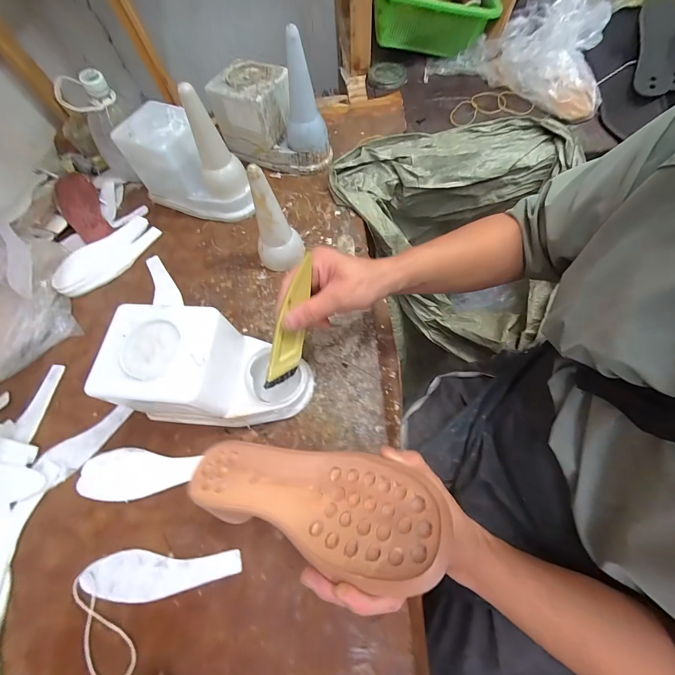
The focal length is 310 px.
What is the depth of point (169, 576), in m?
0.317
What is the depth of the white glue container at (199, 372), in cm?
34.6
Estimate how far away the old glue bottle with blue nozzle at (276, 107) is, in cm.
51.3
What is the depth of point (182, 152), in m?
0.421
